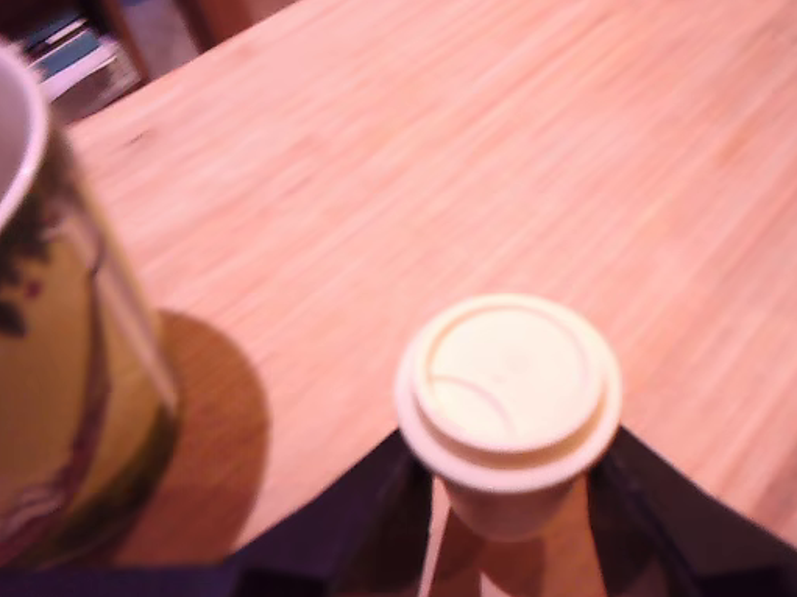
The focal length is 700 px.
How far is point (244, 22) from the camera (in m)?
0.417
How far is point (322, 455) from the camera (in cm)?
15.6
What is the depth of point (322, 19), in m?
0.257
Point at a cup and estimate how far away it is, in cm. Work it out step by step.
Location: (509, 384)
Edges: (427, 323), (578, 474)
Size in pixels = sqrt((578 - 427)^2 + (474 - 323)^2) = 214 px
Actual size: about 2.9 cm
Depth = focal length * actual size / size in pixels = 700 * 2.9 / 214 = 9.5 cm
